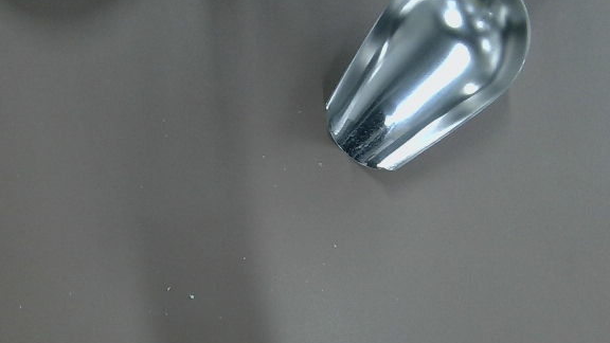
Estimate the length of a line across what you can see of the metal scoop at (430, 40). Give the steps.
Real span ~ 9.9 cm
Edges: (388, 8), (502, 94)
Span in the image = sqrt((502 - 388)**2 + (94 - 8)**2) = 143 px
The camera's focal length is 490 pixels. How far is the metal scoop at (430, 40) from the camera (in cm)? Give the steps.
Depth = focal length * real span / span in the image = 490 * 9.9 / 143 = 33.9 cm
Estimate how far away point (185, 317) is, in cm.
38.6
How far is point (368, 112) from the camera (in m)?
0.35
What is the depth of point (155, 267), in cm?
38.7
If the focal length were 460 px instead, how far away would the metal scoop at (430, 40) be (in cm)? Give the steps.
Depth = focal length * real span / span in the image = 460 * 9.9 / 143 = 31.8 cm
